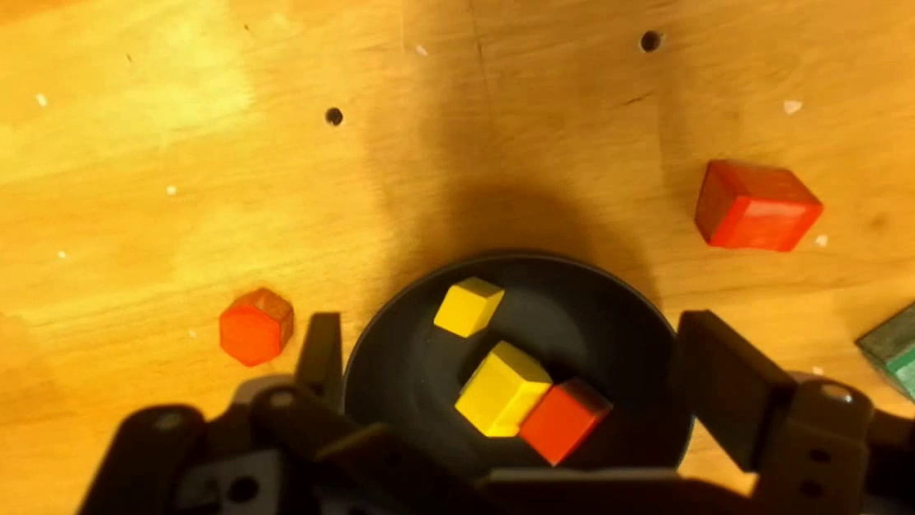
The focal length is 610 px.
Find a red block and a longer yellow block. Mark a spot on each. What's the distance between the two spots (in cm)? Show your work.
Red block: pixel (559, 424), depth ≈ 31.7 cm
Longer yellow block: pixel (499, 394), depth ≈ 31.8 cm
Difference across the image ≈ 3.5 cm
Depth difference = 31.8 − 31.7 = 0.1 cm
Total distance = √(difference across the image² + depth difference²) = √(3.5² + 0.1²) = 3.5 cm
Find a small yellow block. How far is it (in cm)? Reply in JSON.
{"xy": [468, 311], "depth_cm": 31.3}
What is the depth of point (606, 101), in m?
0.30
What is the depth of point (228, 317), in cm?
32.7
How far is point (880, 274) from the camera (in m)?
0.32
